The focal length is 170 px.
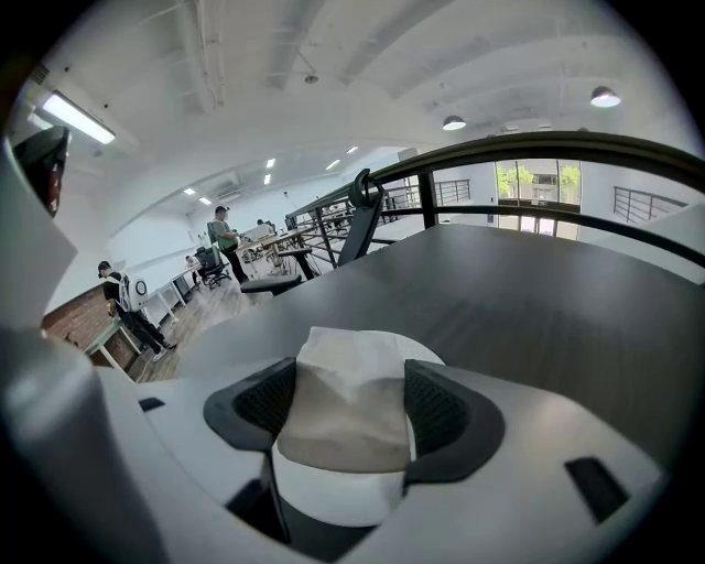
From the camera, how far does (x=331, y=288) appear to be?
1.028 ft

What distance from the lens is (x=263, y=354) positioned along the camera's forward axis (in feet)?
0.65

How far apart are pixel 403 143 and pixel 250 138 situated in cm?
390.8

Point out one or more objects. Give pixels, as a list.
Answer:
- white tissue [349, 369]

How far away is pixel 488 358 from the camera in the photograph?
11.5 cm

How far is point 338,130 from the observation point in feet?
9.70

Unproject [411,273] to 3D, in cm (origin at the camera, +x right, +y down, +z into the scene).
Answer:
(10.7, -1.3, 28.4)

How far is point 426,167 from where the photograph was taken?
538 millimetres

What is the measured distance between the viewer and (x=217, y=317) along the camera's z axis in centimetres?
206.7

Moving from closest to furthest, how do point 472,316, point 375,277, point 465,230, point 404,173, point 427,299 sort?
point 472,316 → point 427,299 → point 375,277 → point 465,230 → point 404,173

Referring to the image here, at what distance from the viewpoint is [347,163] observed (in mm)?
5958

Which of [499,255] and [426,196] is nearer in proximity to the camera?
[499,255]

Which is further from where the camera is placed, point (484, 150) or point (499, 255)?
point (484, 150)

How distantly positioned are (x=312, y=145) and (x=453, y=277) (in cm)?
394.9

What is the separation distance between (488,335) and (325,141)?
165.16 inches

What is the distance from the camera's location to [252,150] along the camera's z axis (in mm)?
2347

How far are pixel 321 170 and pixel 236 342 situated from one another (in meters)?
7.36

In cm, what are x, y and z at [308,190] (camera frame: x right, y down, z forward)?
(-174.0, -379.8, 630.8)
